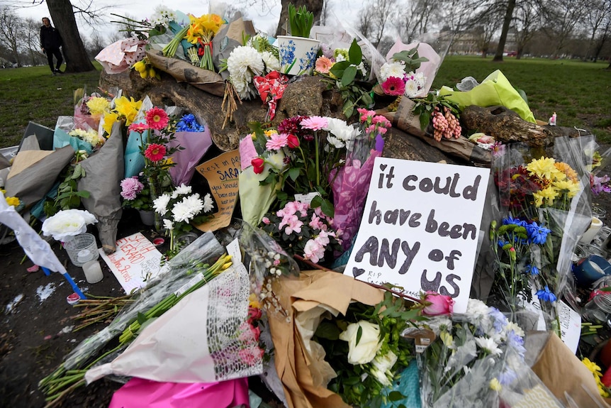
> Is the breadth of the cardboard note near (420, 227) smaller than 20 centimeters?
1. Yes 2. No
2. No
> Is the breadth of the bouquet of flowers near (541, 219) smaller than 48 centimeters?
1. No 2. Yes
2. Yes
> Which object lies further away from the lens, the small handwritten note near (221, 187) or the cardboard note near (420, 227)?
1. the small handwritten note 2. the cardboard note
1. the small handwritten note
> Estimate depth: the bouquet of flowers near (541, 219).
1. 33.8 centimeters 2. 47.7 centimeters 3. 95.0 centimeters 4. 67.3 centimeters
3. 95.0 centimeters
